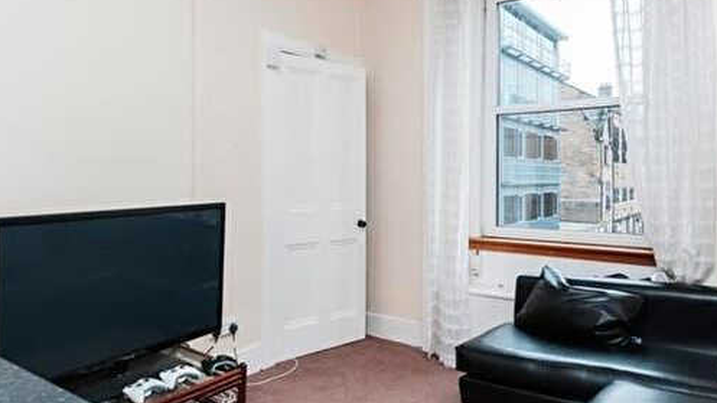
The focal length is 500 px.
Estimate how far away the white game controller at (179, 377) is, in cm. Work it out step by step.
Edges: (161, 381), (200, 370)
Real size ~ 16.2 cm
Size in pixels = sqrt((200 - 161)**2 + (381 - 370)**2) = 41 px
Distance = focal length * real size / size in pixels = 500 * 16.2 / 41 = 197.6 cm
